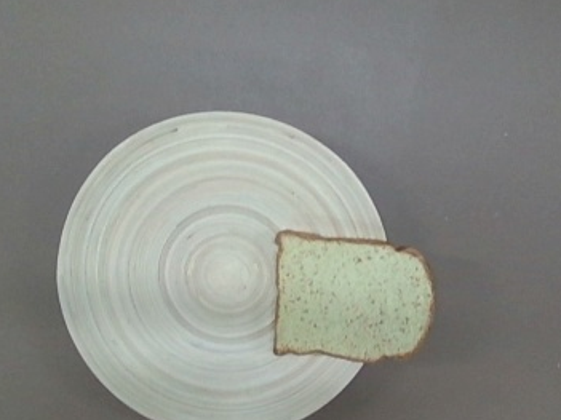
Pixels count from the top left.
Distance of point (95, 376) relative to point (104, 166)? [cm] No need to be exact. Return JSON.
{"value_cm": 21}
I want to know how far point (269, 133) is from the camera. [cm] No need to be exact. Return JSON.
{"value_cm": 55}
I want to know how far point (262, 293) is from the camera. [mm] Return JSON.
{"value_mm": 581}
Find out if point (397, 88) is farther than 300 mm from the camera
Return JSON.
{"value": true}
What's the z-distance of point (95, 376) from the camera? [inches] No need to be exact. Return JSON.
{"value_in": 24}
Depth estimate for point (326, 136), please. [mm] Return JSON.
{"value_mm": 583}
